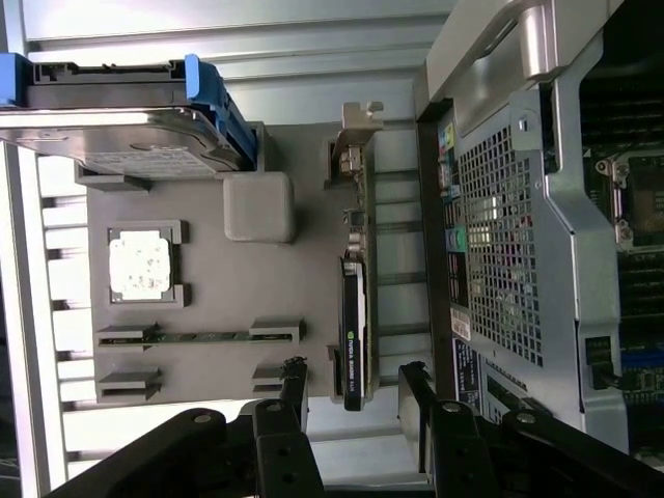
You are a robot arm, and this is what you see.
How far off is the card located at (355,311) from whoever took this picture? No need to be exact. 0.24 metres
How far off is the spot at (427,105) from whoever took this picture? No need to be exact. 0.27 metres
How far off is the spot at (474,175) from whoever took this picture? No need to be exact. 0.24 metres
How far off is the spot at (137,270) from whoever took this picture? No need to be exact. 0.29 metres
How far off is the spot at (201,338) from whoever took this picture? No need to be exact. 0.30 metres
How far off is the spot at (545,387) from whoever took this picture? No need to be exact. 0.18 metres
